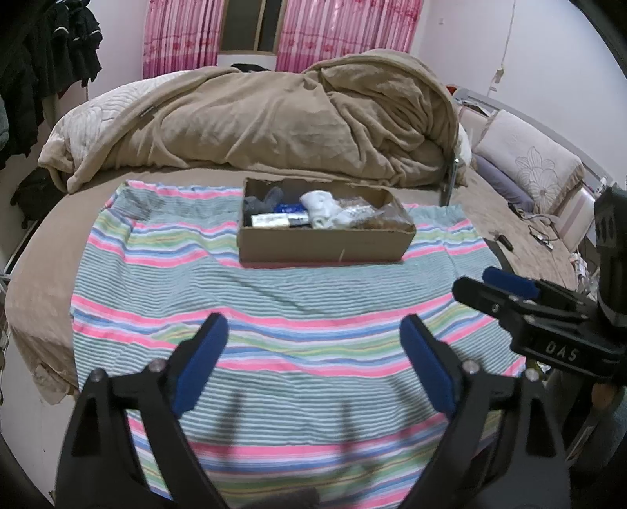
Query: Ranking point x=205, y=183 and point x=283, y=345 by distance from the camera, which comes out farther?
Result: point x=205, y=183
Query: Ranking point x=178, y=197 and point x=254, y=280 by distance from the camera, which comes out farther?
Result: point x=178, y=197
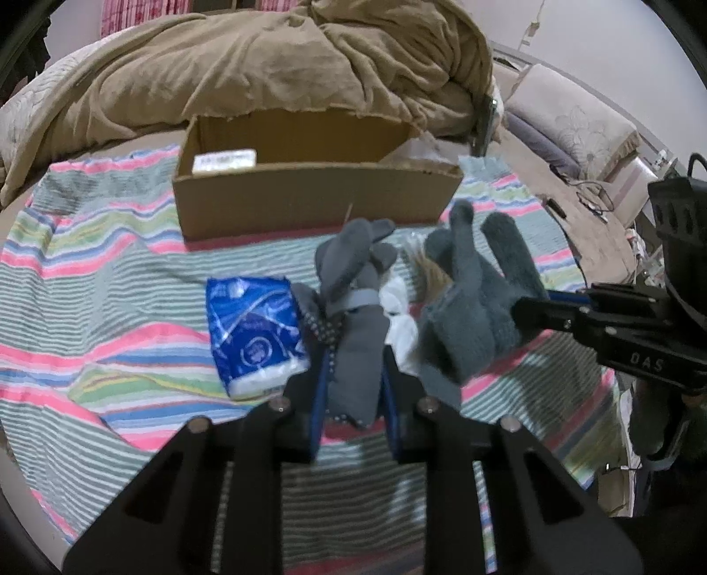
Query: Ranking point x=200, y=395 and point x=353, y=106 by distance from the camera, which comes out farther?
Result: point x=353, y=106
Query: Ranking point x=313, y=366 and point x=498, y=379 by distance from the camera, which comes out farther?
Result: point x=498, y=379
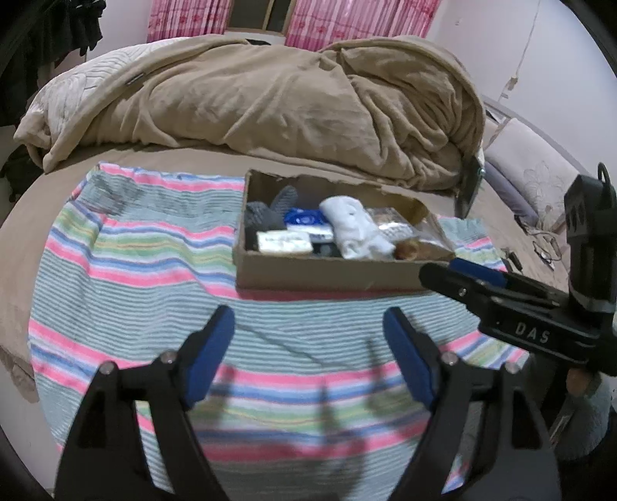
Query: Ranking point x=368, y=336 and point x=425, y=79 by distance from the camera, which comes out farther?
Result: point x=425, y=79
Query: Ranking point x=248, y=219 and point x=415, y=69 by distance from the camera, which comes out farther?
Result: point x=415, y=69
